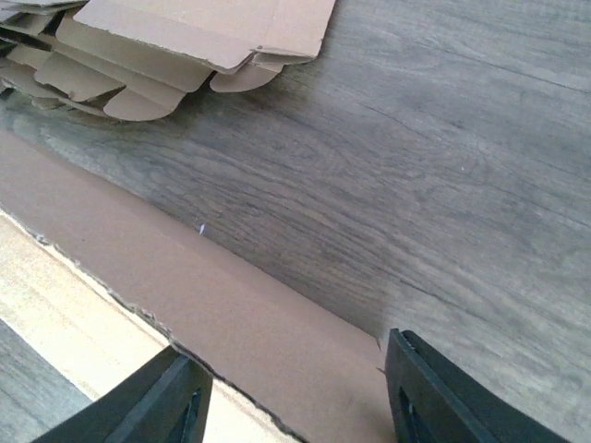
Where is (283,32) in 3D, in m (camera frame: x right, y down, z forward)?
(-0.010, -0.195, 0.369)

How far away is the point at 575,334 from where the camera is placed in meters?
0.279

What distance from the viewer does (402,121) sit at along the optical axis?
1.136ft

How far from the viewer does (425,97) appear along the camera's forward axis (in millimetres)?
349

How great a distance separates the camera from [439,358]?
0.075 meters

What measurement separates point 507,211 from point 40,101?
45.7 centimetres

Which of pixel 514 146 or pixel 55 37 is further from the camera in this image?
pixel 55 37

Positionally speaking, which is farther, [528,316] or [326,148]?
[326,148]

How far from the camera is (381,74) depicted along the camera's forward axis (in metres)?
0.363

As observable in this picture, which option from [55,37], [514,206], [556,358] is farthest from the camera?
[55,37]

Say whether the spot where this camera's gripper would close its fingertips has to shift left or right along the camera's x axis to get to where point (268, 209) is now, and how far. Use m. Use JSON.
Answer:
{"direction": "left", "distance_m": 0.026}

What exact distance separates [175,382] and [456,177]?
0.313 m

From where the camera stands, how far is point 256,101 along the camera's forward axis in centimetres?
37.5

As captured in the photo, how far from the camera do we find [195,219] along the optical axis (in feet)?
1.151

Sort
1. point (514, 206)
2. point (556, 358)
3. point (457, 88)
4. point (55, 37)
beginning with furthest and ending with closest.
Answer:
point (55, 37) → point (457, 88) → point (514, 206) → point (556, 358)

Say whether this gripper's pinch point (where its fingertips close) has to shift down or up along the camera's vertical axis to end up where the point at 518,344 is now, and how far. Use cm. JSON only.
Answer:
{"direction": "down", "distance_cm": 6.4}

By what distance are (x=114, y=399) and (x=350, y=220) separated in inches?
11.12

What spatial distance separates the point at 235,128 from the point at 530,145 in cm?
27.9

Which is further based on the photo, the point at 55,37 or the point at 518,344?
the point at 55,37

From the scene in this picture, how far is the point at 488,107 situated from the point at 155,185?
334 millimetres

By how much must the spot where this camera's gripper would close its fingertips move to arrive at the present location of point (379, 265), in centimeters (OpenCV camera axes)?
(7.3, 0.4, 22.0)

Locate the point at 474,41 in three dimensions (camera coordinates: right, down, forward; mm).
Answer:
(181, -181, 357)

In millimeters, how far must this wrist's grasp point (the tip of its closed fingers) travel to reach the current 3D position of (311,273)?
227

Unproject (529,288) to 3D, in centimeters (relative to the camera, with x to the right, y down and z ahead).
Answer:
(19.3, 5.5, 29.2)

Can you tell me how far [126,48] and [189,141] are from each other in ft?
0.373

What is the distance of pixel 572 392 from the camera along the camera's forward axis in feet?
0.885

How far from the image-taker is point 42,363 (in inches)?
13.22
